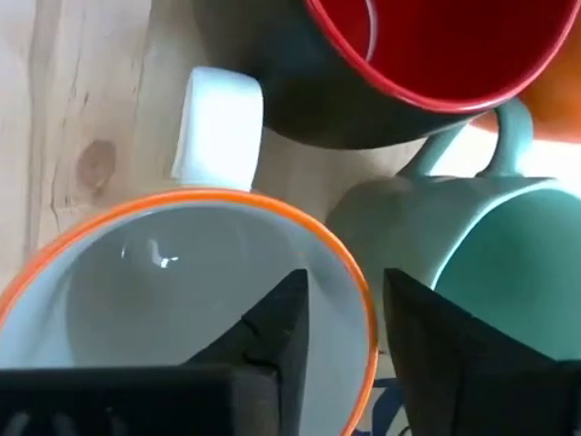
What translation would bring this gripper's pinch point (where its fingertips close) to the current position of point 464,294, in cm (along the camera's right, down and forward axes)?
(7.1, 2.0, 8.3)

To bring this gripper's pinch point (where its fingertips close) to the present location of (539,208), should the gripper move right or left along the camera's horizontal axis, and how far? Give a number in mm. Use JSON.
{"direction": "right", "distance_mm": 82}

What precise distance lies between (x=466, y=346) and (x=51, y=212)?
0.214 m

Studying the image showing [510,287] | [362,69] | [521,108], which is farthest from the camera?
[510,287]

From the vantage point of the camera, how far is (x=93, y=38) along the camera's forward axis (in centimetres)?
20.1

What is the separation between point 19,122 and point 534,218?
0.793 feet

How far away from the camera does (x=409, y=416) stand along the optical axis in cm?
8.4

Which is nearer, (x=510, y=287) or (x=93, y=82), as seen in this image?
(x=510, y=287)

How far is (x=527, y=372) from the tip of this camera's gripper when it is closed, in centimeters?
6.3

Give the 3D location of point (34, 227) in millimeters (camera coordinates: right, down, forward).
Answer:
(-132, 5, 209)

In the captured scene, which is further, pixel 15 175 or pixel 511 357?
pixel 15 175

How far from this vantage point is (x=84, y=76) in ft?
0.666

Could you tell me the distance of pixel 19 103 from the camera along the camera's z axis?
197 millimetres

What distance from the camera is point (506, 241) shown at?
0.576 feet

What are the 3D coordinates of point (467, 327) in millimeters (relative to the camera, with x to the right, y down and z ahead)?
(32, 20, 69)

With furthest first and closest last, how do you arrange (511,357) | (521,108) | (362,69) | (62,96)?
1. (62,96)
2. (521,108)
3. (362,69)
4. (511,357)

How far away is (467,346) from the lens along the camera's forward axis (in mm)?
63

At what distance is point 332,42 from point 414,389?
0.247 feet

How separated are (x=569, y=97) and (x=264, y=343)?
0.132 m

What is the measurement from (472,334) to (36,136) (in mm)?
217

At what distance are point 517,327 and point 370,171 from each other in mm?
103

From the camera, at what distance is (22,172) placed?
20.3 centimetres

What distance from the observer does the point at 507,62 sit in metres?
0.110

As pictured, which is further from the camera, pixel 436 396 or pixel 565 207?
pixel 565 207

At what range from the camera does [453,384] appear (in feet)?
0.207

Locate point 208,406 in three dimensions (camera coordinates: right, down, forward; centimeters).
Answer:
(-0.7, 1.7, 3.6)

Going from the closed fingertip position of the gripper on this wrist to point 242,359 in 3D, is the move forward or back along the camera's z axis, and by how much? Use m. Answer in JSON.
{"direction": "back", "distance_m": 0.049}
